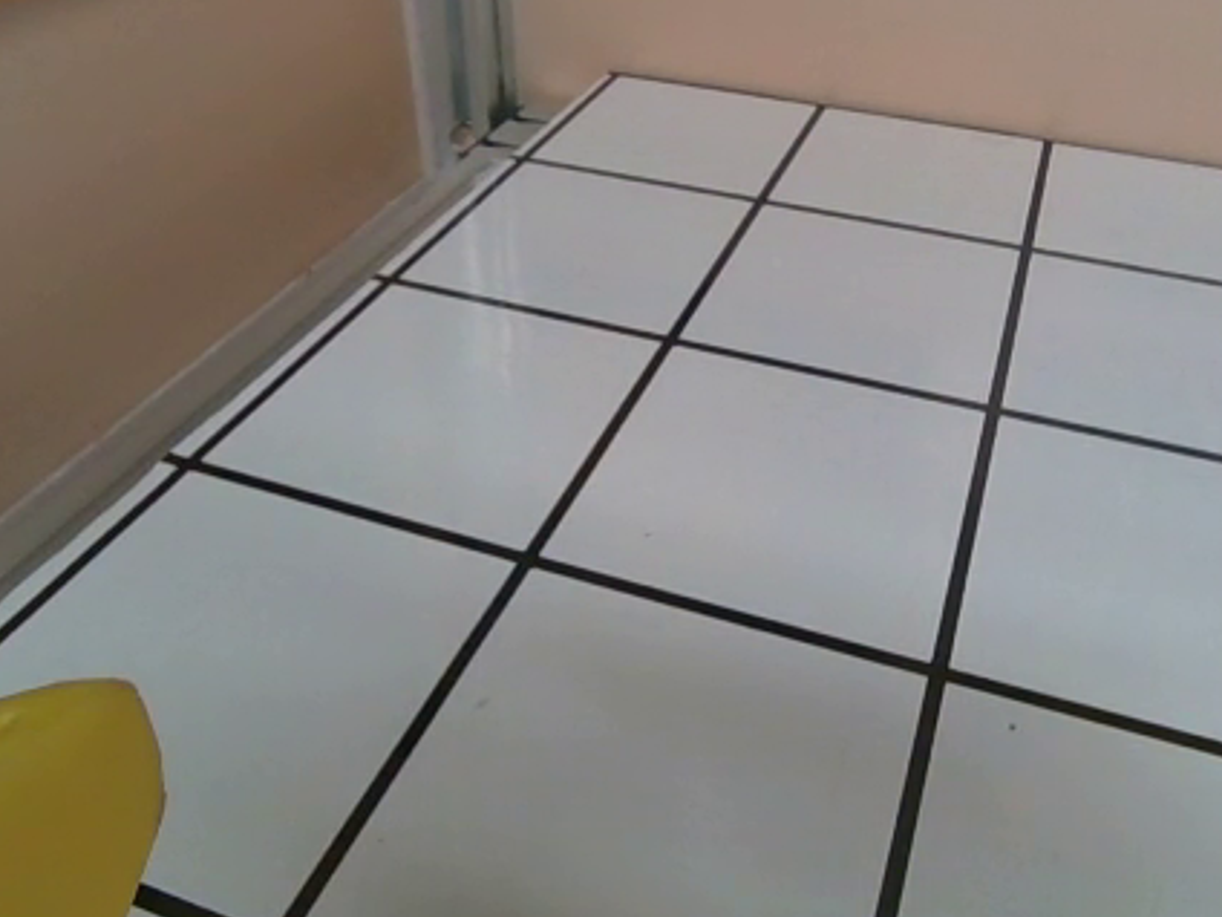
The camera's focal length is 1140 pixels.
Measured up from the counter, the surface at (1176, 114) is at 0.019 meters.
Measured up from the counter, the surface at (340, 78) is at 0.022 meters.
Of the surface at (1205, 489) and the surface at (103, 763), the surface at (1205, 489) is lower.
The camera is 0.201 meters above the counter.
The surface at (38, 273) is 0.023 meters above the counter.
